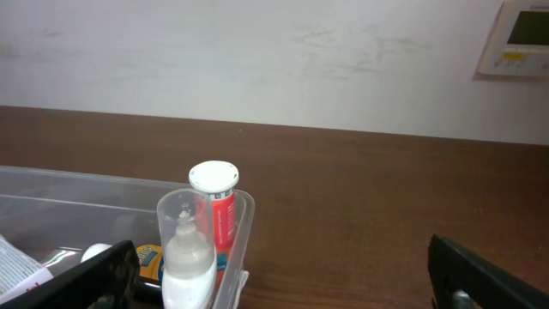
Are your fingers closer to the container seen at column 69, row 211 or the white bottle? white bottle
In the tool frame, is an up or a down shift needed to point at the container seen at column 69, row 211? down
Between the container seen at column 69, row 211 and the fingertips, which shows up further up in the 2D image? the container seen at column 69, row 211
